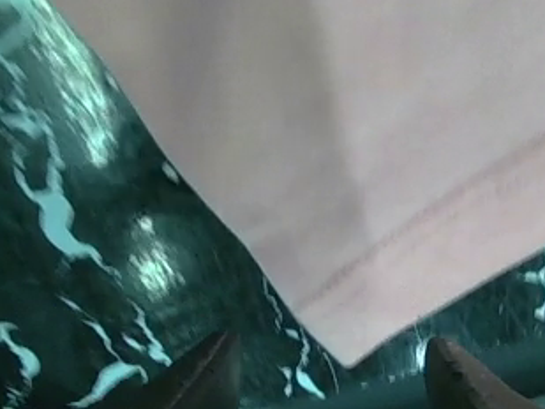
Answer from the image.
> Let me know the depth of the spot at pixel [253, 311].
Approximately 19.2 cm.
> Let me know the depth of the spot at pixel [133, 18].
Approximately 15.8 cm.
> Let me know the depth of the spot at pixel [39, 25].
Approximately 15.9 cm.
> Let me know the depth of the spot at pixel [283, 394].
Approximately 20.4 cm.
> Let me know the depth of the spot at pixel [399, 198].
Approximately 18.0 cm.
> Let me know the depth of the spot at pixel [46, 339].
Approximately 19.1 cm.
